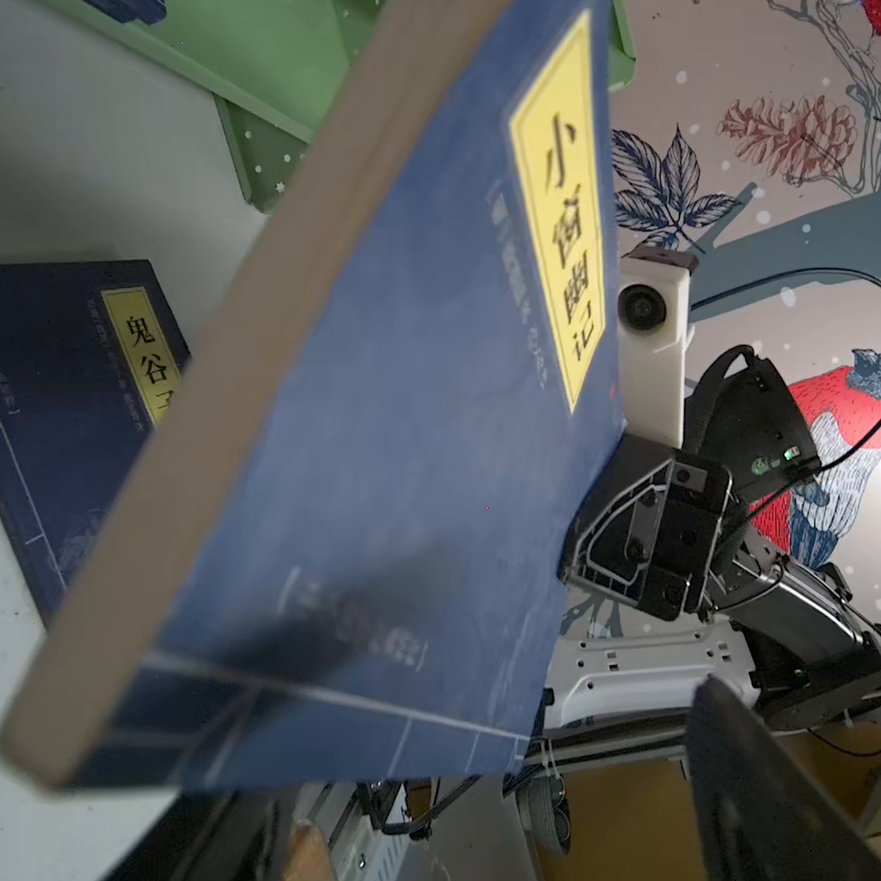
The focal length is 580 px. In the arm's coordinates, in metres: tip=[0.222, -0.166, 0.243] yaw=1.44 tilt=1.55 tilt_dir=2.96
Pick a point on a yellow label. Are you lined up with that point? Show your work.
Yellow label: pixel (551, 125)
Where the gripper would land if lowered straight down: left of the image
Error right in the image: about -0.071 m, ignoring height (the point only appears right of the landing spot because of the viewpoint)
Error up in the image: about 0.028 m
Image right, in the arm's axes = (cos(yaw), sin(yaw)) = (cos(1.44), sin(1.44)) = (0.130, 0.991)
Image up, in the arm's axes = (-sin(yaw), cos(yaw)) = (-0.991, 0.130)
Move = error right * image right + error up * image up = -0.071 * (0.130, 0.991) + 0.028 * (-0.991, 0.130) = (-0.037, -0.067) m
Goal = tip + move = (0.222, -0.166) + (-0.037, -0.067) = (0.185, -0.233) m
Distance to move = sqrt((-0.037)^2 + (-0.067)^2) = 0.077 m
Lined up (within 0.02 m)? 0.077 >= 0.02, so no
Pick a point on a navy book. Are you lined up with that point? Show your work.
Navy book: pixel (60, 350)
Where the gripper would land if lowered straight down: left of the image
Error right in the image: about -0.030 m, ignoring height (the point only appears right of the landing spot because of the viewpoint)
Error up in the image: about 0.204 m
Image right, in the arm's axes = (cos(yaw), sin(yaw)) = (cos(1.44), sin(1.44)) = (0.130, 0.991)
Image up, in the arm's axes = (-sin(yaw), cos(yaw)) = (-0.991, 0.130)
Move = error right * image right + error up * image up = -0.030 * (0.130, 0.991) + 0.204 * (-0.991, 0.130) = (-0.206, -0.003) m
Goal = tip + move = (0.222, -0.166) + (-0.206, -0.003) = (0.016, -0.169) m
Distance to move = sqrt((-0.206)^2 + (-0.003)^2) = 0.206 m
Lined up (within 0.02 m)? 0.206 >= 0.02, so no
